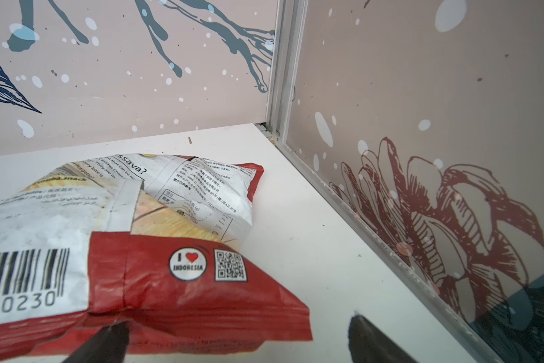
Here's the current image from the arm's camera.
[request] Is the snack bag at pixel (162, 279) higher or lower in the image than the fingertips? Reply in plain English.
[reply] In the image, the snack bag at pixel (162, 279) appears higher than the fingertips.
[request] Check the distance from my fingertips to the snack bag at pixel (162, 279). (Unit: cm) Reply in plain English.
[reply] The snack bag at pixel (162, 279) sits 4.3 centimeters from the gripper's fingertips.
